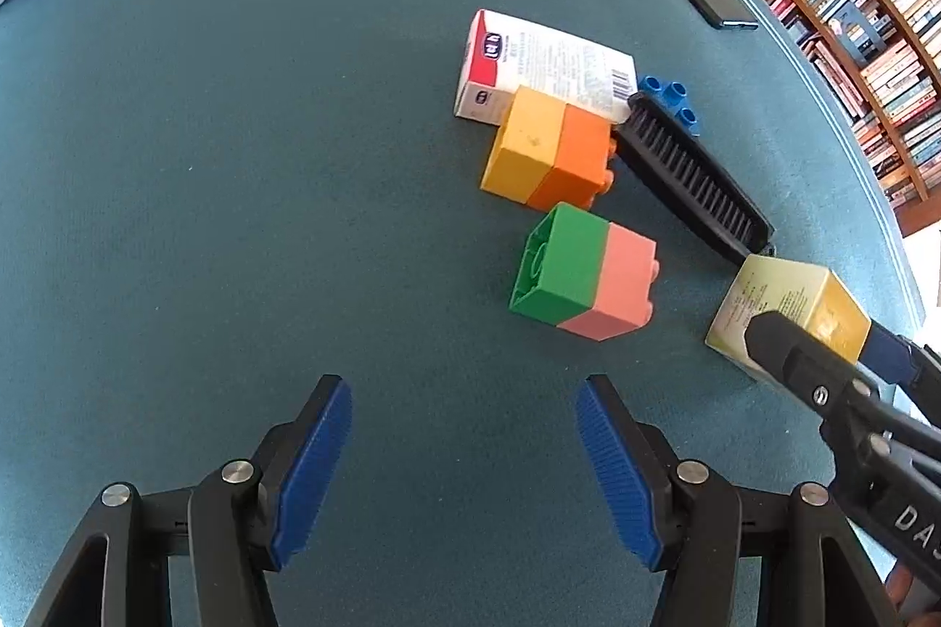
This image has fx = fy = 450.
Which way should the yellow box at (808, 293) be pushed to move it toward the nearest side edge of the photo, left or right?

right

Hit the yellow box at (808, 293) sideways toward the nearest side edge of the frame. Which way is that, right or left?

right

